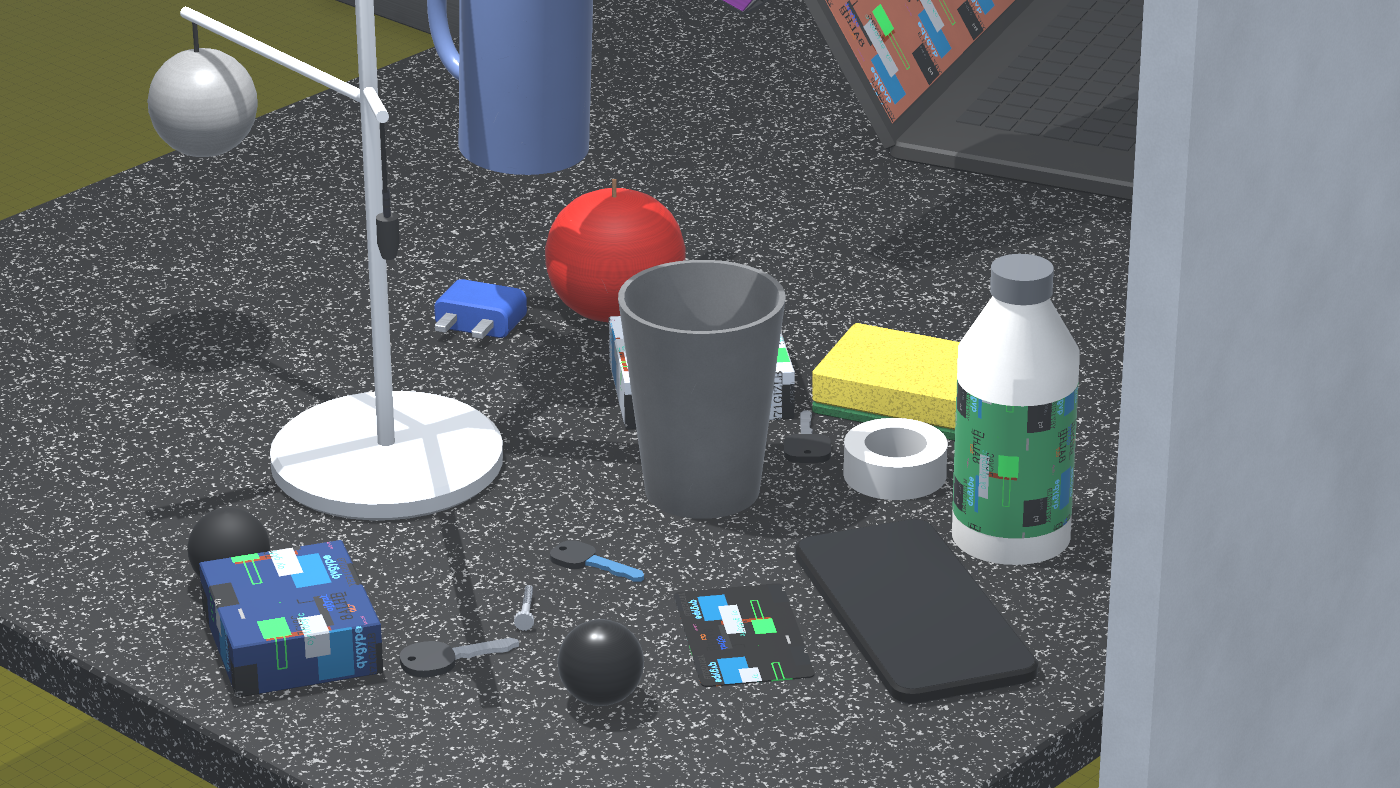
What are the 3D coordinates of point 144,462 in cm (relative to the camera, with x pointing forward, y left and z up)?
(188.1, 28.8, -3.6)

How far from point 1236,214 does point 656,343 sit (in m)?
0.638

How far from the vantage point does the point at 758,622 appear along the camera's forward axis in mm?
1736

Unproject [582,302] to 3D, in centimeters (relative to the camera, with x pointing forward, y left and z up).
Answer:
(199.3, 6.5, 5.0)

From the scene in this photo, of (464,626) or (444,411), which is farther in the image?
(444,411)

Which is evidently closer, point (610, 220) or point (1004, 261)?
point (1004, 261)

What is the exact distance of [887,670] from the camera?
66.31 inches

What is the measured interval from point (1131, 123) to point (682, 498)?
53.9 centimetres

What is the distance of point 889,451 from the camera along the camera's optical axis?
187.8 cm

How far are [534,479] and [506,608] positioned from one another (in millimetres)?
128

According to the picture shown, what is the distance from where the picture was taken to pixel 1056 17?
2.385 metres

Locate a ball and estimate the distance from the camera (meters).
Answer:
(226, 536), 1.744 meters

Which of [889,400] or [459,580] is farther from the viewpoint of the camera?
[889,400]

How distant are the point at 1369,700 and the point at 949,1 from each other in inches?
40.73

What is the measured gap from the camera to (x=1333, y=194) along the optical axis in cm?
121.3

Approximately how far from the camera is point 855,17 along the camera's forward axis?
221.8 cm

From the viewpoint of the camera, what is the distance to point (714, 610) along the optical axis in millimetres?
1746

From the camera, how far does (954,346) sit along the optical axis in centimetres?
193.7
